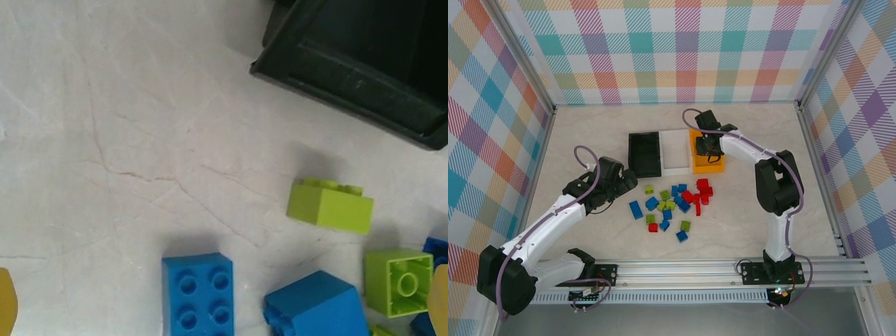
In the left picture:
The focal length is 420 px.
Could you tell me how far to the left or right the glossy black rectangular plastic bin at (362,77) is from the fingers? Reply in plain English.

About 7.0 cm right, I think.

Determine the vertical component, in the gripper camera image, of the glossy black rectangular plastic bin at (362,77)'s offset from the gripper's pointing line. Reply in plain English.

0.7 cm up relative to the gripper axis.

